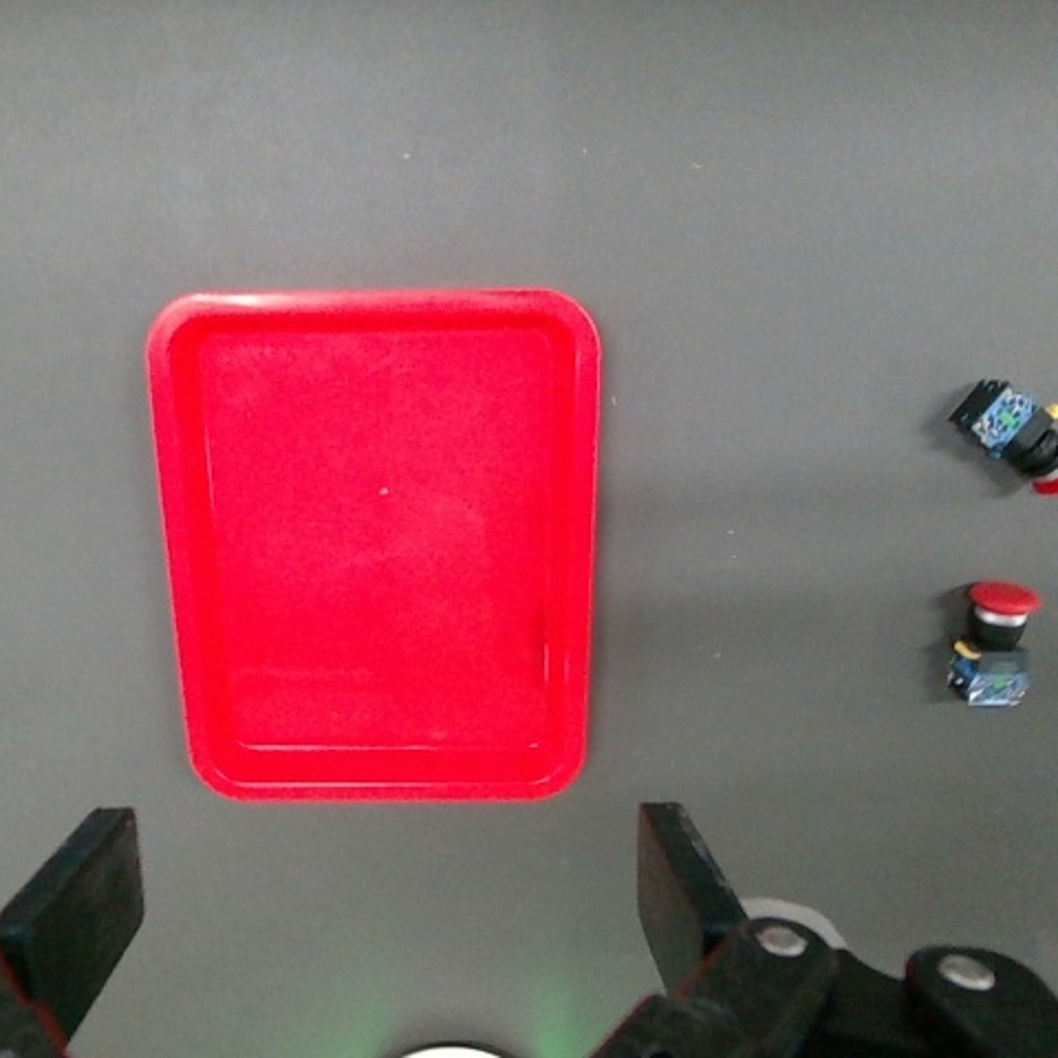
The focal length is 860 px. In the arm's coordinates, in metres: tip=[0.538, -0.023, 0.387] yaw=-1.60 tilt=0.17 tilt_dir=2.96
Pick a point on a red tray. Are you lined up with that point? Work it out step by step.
Red tray: at (371, 554)
Where the gripper would land: (444, 483)
Error right in the picture ≈ -0.049 m
Error up in the picture ≈ -0.046 m
Picture right, in the arm's axes = (cos(yaw), sin(yaw)) = (cos(-1.60), sin(-1.60)) = (-0.029, -1.000)
Picture up, in the arm's axes = (-sin(yaw), cos(yaw)) = (1.000, -0.029)
Move = error right × picture right + error up × picture up = -0.049 × (-0.029, -1.000) + (-0.046) × (1.000, -0.029) = (-0.045, 0.050) m
New position = tip + move = (0.538, -0.023) + (-0.045, 0.050) = (0.493, 0.027) m
Length of the move = √((-0.045)² + 0.050²) = 0.067 m
Lined up (within 0.02 m)? 0.067 ≥ 0.02, so no
